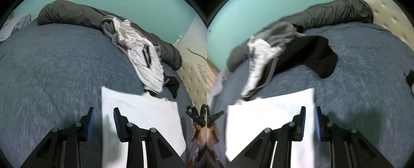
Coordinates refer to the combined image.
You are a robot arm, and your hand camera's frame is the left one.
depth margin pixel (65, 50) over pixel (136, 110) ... 5.4 centimetres
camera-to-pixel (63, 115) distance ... 13.7 centimetres
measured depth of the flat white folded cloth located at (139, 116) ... 18.6 centimetres
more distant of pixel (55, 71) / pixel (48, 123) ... Pixel (55, 71)
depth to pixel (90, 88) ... 19.8 centimetres
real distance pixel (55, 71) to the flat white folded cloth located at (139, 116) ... 25.8 centimetres
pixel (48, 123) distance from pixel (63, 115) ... 3.7 centimetres
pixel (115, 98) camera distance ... 19.2 centimetres
